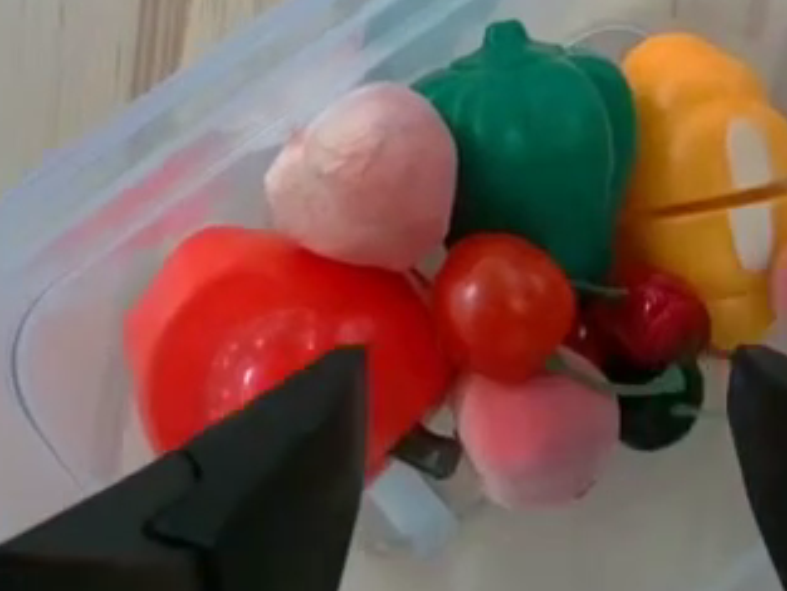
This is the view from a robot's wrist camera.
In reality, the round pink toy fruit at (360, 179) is 3 cm wide.
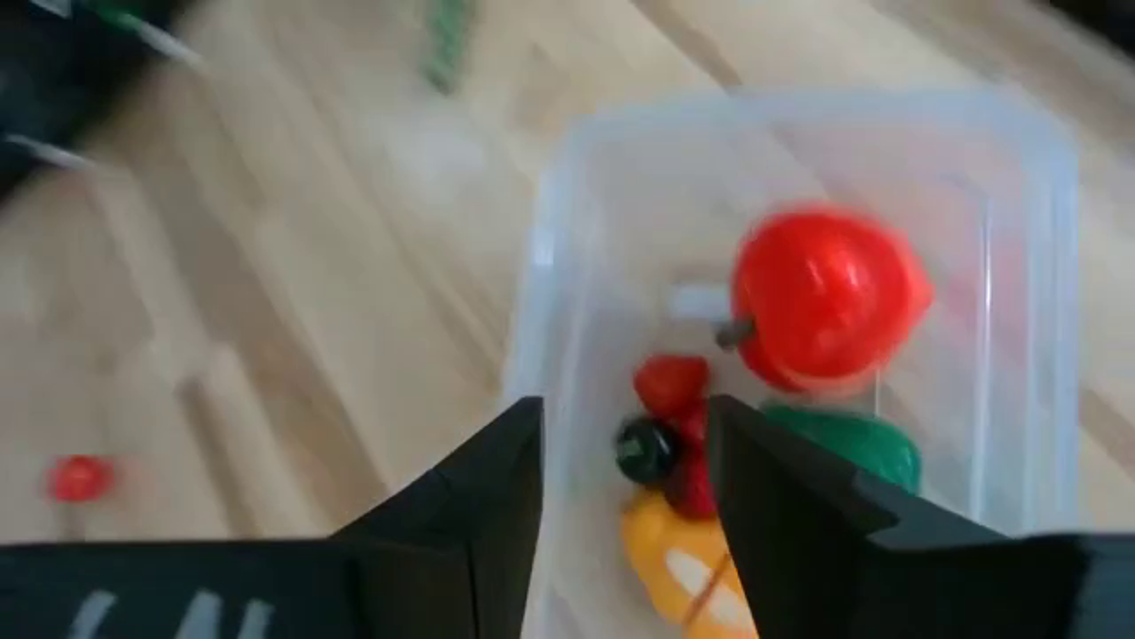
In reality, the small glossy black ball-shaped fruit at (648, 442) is 2 cm wide.
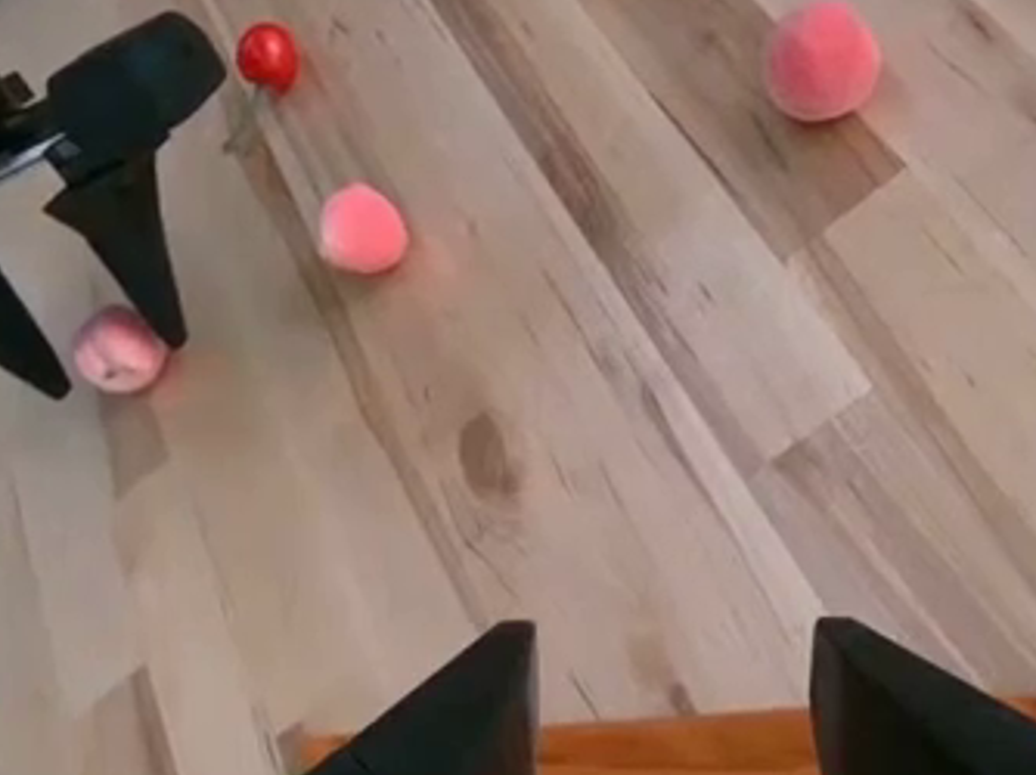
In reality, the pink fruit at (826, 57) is 3 cm wide.
